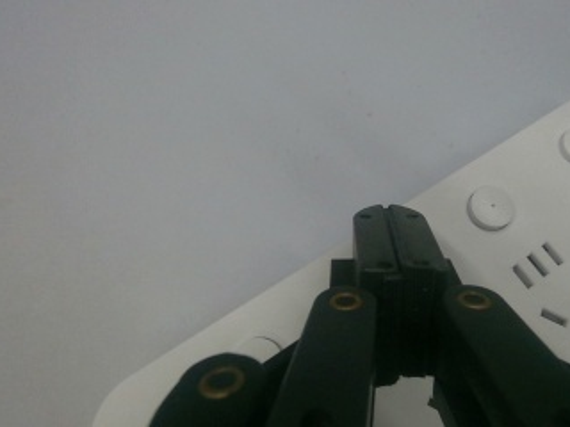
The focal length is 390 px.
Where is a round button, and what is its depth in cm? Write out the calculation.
Location: (488, 205)
Edge pixels: (467, 209), (513, 209)
Size in the image = 513 - 467 = 46 px
Real size ~ 1.5 cm
Distance = focal length * real size / size in the image = 390 * 1.5 / 46 = 12.7 cm
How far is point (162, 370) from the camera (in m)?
0.102
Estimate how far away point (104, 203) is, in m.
0.153
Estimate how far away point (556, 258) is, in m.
0.117
